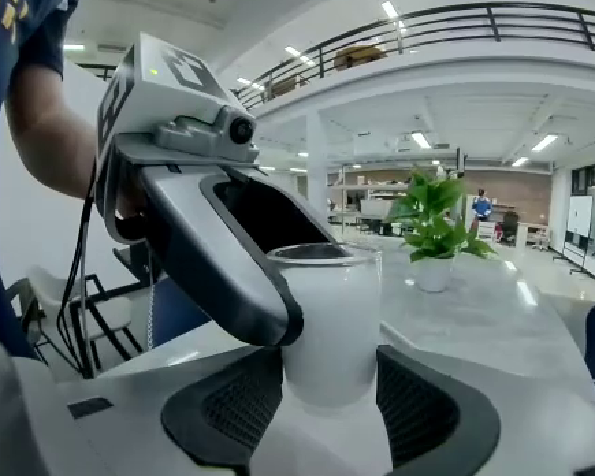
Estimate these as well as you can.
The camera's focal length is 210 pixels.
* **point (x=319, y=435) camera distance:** 16 centimetres.
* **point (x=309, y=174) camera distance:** 335 centimetres.
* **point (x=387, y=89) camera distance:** 219 centimetres.
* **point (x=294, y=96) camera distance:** 311 centimetres.
